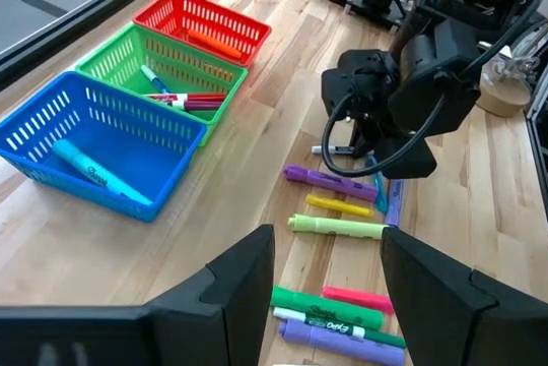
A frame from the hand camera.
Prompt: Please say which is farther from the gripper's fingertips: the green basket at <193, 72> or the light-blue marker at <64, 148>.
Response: the green basket

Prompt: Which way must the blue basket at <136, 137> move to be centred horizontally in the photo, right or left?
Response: right

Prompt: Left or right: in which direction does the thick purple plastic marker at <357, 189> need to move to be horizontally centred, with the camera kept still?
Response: left

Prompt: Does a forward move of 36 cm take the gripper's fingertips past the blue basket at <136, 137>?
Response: yes

